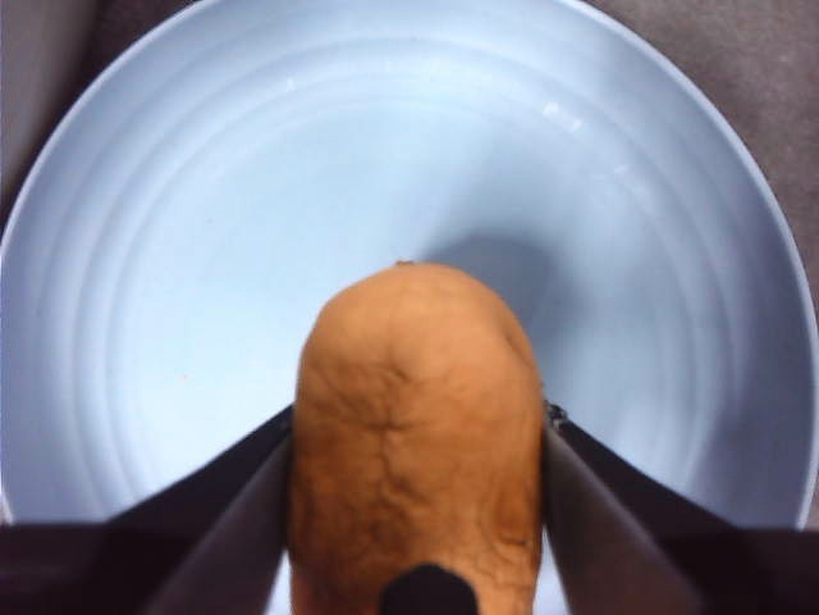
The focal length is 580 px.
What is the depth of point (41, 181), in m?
0.144
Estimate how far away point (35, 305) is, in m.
0.154
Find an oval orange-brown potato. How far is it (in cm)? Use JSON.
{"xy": [419, 415], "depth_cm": 9.3}
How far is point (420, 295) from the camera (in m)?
0.101
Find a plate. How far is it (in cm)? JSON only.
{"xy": [271, 150], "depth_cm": 15.5}
